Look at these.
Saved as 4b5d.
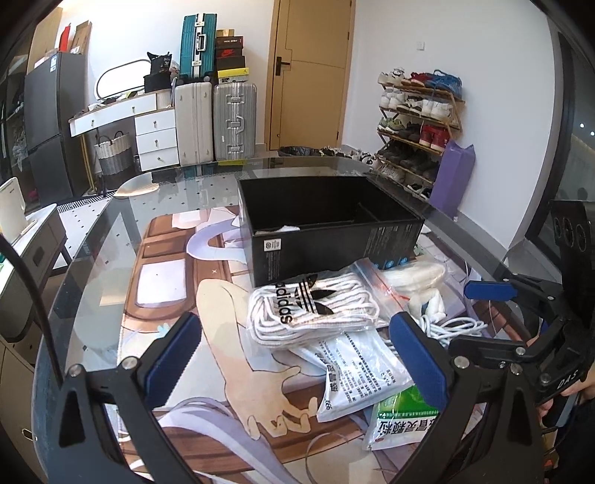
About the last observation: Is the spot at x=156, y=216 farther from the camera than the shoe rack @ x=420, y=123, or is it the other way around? The shoe rack @ x=420, y=123.
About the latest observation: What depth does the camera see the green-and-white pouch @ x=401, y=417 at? About 0.111 metres.
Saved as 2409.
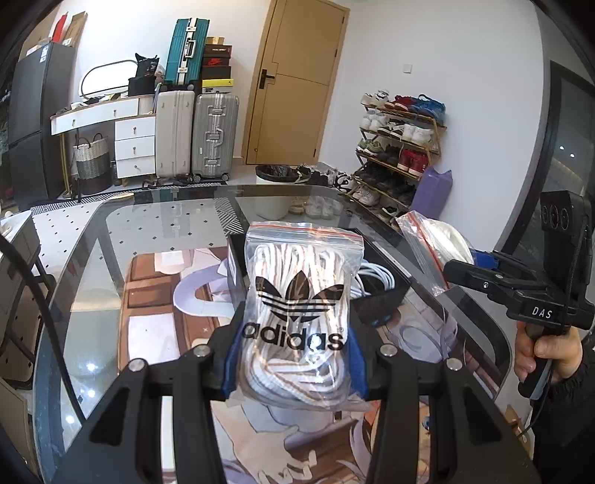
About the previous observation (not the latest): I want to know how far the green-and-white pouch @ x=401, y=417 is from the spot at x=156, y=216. About 0.398 metres.
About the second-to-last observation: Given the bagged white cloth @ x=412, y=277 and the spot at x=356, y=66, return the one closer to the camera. The bagged white cloth @ x=412, y=277.
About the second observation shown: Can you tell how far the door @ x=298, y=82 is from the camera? About 1.952 metres.
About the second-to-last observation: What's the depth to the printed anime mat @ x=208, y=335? About 0.171 metres.
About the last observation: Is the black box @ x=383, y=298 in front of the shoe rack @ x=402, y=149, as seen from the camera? Yes.
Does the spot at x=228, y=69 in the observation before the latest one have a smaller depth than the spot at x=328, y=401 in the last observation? No.
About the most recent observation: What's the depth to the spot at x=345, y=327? About 0.096 metres.
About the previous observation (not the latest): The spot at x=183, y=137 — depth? About 1.492 metres.
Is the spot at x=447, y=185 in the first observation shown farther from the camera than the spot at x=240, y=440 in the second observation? Yes.
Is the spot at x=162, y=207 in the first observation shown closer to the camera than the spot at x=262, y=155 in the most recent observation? Yes.
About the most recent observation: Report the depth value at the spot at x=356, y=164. About 2.118 metres.
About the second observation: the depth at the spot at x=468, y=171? About 1.144 metres.
